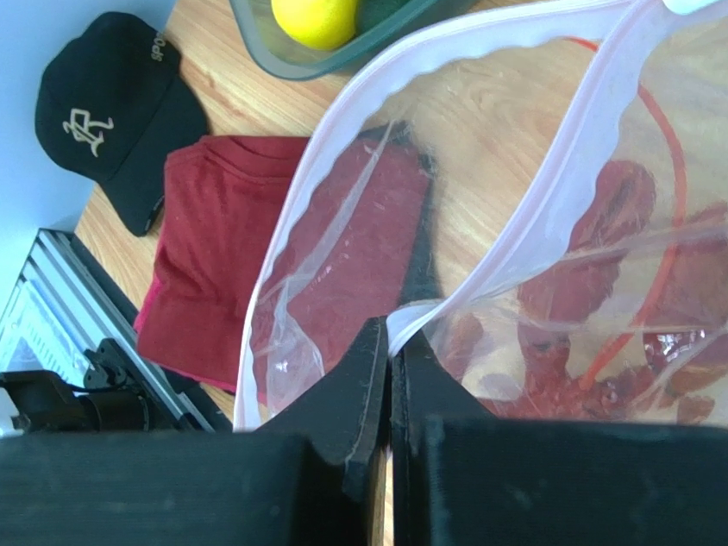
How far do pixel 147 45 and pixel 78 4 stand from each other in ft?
0.289

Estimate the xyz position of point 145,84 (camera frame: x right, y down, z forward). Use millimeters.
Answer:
(-230, -199, 593)

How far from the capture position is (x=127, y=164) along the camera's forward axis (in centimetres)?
60.1

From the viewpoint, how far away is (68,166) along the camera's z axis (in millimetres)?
626

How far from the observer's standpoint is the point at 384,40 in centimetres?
38.4

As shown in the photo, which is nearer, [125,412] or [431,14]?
[431,14]

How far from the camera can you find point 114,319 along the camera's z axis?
662mm

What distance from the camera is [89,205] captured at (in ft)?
2.288

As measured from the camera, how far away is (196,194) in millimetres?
519

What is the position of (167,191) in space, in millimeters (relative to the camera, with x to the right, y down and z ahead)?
(-187, -78, 539)

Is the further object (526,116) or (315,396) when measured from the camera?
(526,116)

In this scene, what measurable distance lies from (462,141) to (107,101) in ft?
1.238

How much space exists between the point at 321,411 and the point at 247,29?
0.433 meters

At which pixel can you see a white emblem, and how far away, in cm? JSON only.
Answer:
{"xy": [84, 126], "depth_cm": 57.6}

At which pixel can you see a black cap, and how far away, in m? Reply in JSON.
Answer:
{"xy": [120, 103], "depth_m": 0.579}

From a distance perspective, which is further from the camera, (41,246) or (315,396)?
(41,246)

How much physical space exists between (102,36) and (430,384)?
62.8cm

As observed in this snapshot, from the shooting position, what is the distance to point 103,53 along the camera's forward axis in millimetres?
580

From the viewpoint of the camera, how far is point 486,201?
16.17 inches
